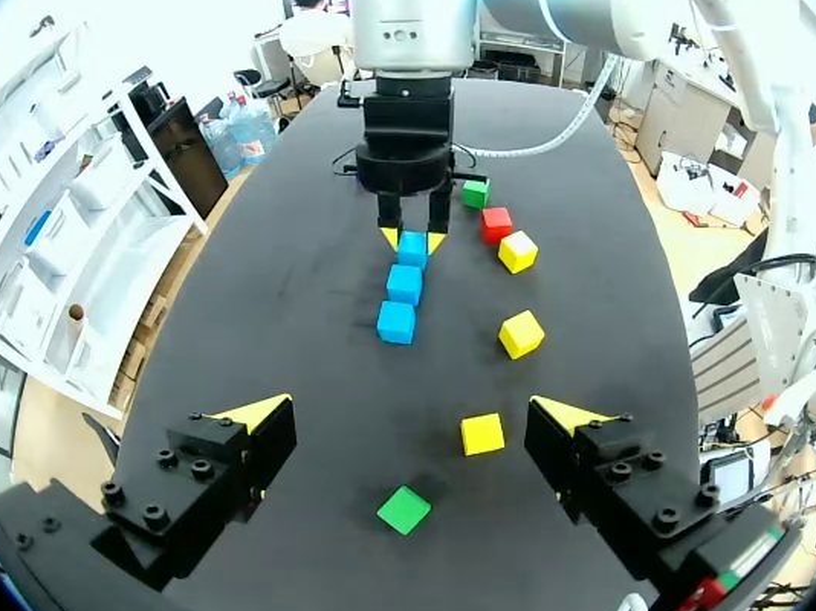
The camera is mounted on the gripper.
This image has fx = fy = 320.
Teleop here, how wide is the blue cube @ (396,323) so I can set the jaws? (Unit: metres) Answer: That'd be about 0.035 m.
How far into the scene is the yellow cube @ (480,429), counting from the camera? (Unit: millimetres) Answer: 239 mm from the camera.
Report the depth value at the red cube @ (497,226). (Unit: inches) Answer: I'd say 14.1 in.
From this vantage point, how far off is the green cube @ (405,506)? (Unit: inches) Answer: It's about 8.3 in away.
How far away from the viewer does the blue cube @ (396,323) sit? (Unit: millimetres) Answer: About 303 mm.
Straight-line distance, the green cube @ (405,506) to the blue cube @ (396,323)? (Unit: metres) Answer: Around 0.167 m.
